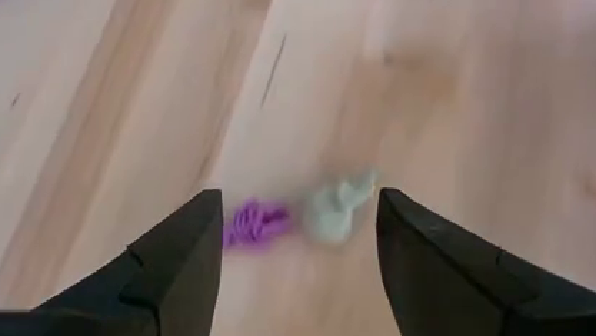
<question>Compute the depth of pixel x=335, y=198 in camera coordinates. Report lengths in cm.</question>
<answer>17.0</answer>
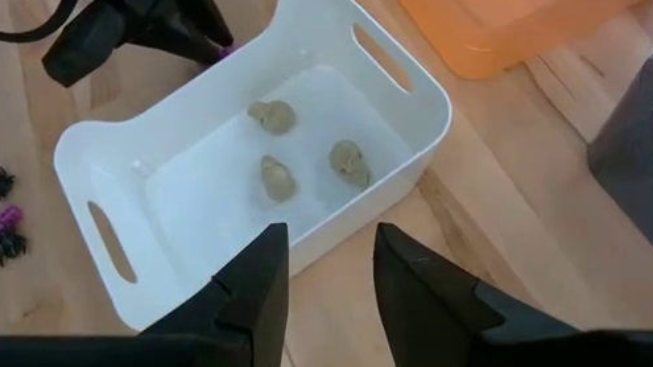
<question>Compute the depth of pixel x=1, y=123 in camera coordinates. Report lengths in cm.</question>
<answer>34.9</answer>
